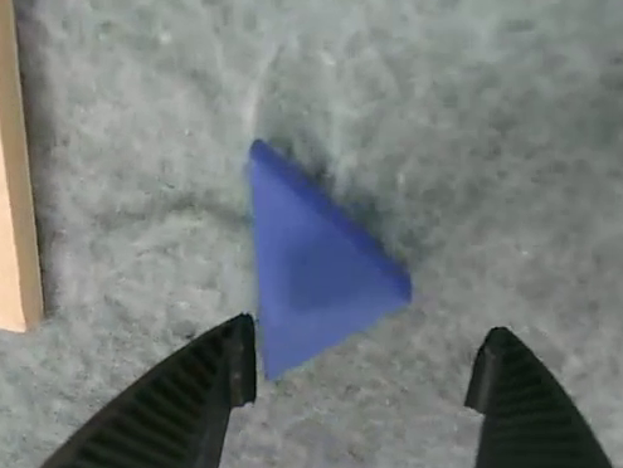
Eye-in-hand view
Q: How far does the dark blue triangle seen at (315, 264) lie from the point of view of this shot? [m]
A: 0.12 meters
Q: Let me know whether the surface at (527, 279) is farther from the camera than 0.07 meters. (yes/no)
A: Yes
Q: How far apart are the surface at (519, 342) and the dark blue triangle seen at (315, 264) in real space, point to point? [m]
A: 0.04 meters
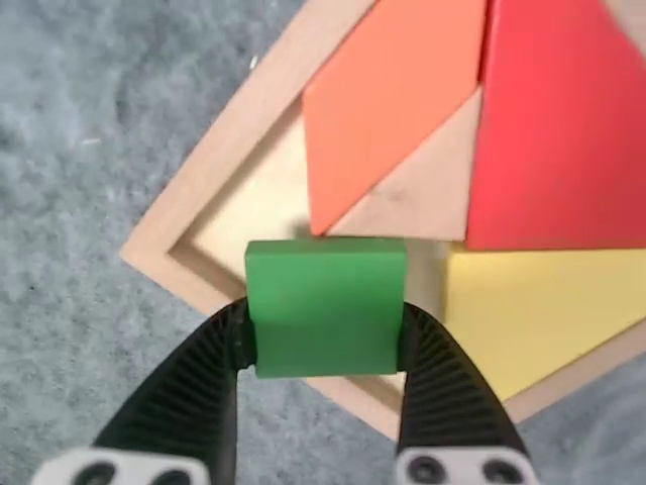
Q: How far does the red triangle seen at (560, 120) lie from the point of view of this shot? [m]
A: 0.10 meters
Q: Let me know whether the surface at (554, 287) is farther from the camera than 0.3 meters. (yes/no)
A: No
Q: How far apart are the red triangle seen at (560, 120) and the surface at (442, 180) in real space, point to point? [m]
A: 0.03 meters
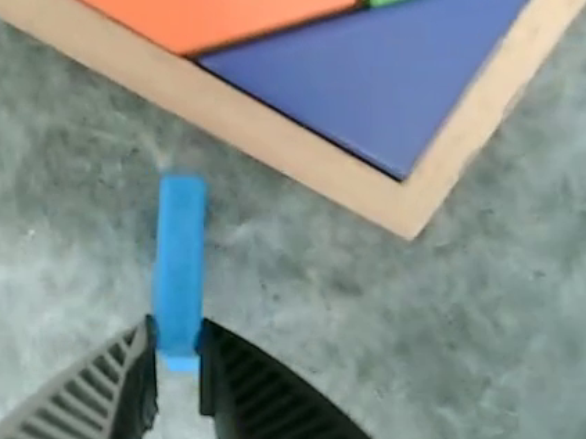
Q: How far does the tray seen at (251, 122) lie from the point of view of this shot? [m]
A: 0.14 meters
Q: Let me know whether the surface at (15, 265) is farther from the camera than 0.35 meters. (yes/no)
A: No
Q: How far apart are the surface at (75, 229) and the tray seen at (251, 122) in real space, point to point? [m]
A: 0.05 meters
